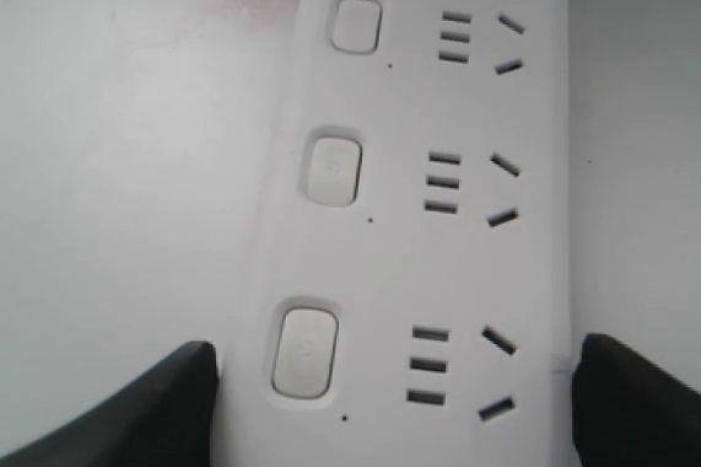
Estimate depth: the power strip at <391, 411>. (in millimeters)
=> around 106 mm
